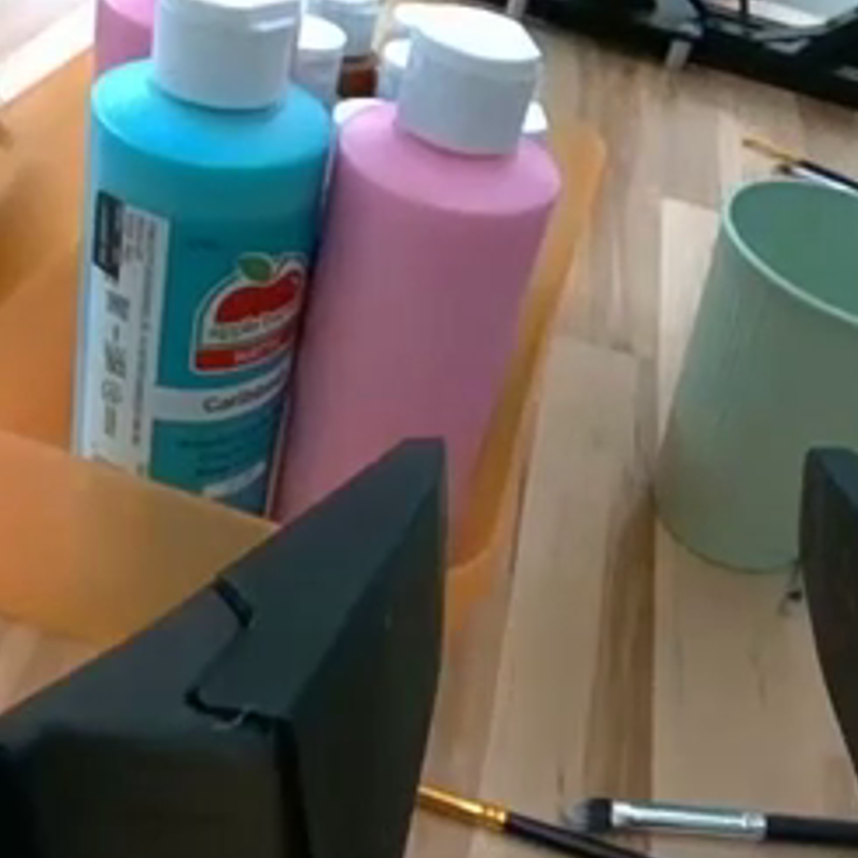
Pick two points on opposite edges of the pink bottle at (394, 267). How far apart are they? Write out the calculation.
Real size ≈ 4.6 cm
Edges: (319, 254), (530, 291)
Size in the image = sqrt((530 - 319)^2 + (291 - 254)^2) = 214 px
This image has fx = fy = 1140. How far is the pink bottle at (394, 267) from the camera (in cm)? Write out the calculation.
Distance = focal length * real size / size in the image = 1140 * 4.6 / 214 = 24.5 cm
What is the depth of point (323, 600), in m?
0.073
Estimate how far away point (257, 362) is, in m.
0.253
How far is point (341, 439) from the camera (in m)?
0.266
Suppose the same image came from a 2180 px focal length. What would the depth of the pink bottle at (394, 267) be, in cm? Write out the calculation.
Distance = focal length * real size / size in the image = 2180 * 4.6 / 214 = 46.9 cm
